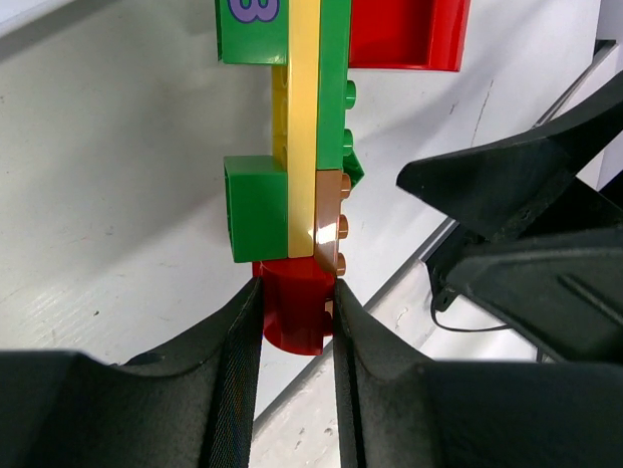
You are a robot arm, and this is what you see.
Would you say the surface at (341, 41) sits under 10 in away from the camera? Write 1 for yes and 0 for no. 1
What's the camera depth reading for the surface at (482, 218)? The surface at (482, 218) has a depth from the camera of 7.8 in.
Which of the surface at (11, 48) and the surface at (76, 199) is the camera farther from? Of the surface at (11, 48) and the surface at (76, 199), the more distant from the viewpoint is the surface at (76, 199).
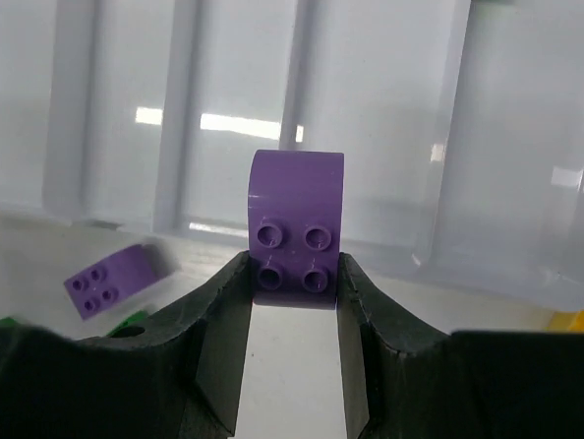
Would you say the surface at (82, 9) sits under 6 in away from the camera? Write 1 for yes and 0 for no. 0
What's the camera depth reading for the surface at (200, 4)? The surface at (200, 4) has a depth from the camera of 10.8 in.
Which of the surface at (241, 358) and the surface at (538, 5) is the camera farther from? Of the surface at (241, 358) and the surface at (538, 5), the more distant from the viewpoint is the surface at (538, 5).
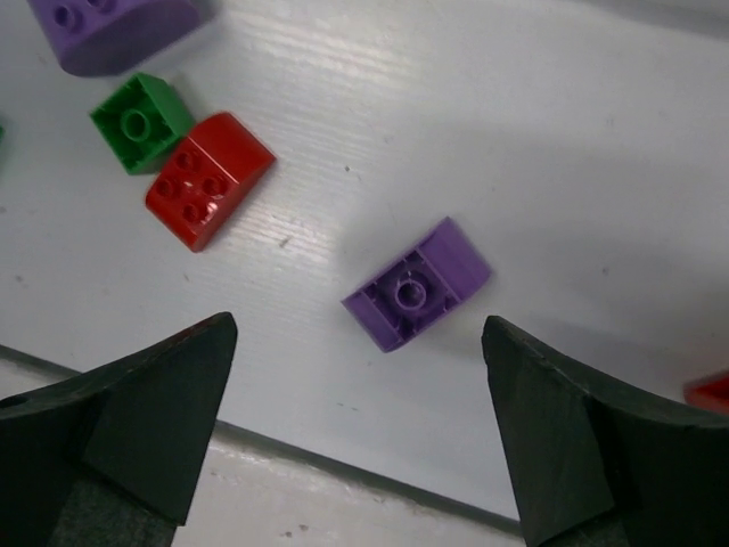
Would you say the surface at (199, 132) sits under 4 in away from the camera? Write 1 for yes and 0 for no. 0
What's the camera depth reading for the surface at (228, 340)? The surface at (228, 340) has a depth from the camera of 5.7 in.
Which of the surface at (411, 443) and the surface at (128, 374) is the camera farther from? Of the surface at (411, 443) and the surface at (128, 374), the more distant from the viewpoint is the surface at (411, 443).
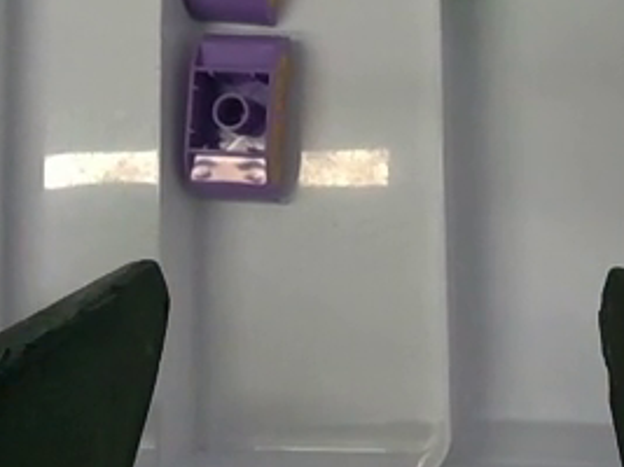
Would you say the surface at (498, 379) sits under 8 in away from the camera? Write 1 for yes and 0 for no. 0
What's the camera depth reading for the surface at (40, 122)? The surface at (40, 122) has a depth from the camera of 14.9 in.
